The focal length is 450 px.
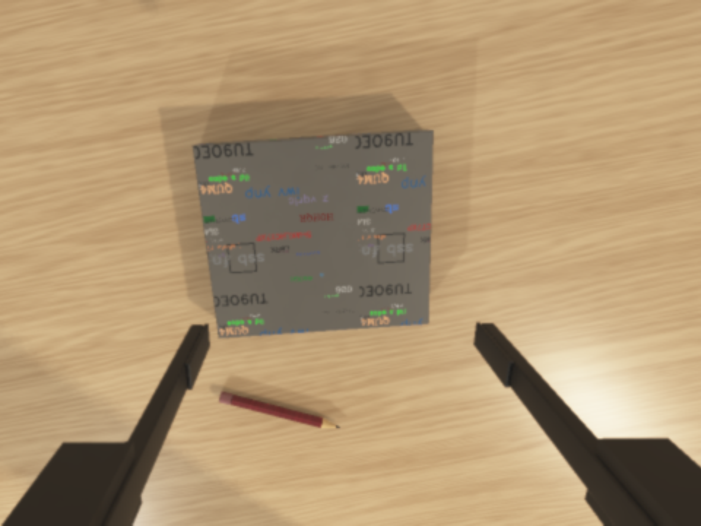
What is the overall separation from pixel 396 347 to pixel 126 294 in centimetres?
18.9

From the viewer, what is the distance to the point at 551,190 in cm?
30.0

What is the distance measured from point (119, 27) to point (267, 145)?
10.6cm

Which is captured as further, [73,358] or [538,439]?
[538,439]

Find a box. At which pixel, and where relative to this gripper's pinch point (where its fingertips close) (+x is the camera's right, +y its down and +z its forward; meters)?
(317, 231), offset (-0.017, -0.044, 0.106)

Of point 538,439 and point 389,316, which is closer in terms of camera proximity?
point 389,316

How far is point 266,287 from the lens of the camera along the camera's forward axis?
0.273 metres

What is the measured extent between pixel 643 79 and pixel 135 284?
33.9 cm

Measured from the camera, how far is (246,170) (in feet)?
0.820

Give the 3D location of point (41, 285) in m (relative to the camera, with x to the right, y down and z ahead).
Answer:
(-0.203, 0.015, 0.278)

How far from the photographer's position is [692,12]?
27.7cm

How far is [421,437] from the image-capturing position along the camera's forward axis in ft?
1.146

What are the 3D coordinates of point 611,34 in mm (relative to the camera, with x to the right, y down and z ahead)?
(149, -132, 275)

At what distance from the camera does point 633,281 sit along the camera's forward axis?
1.075 feet

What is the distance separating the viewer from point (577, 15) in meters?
0.269

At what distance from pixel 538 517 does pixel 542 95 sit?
331mm

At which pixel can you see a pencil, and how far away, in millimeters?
(275, 411), 319 millimeters

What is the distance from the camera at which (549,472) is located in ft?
1.225
